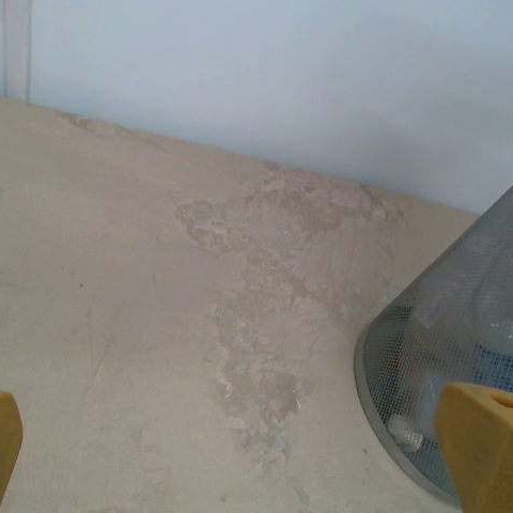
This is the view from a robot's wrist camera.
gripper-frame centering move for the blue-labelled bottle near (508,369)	right by 19.5 centimeters and down by 12.3 centimeters
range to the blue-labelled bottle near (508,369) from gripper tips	27.5 centimeters
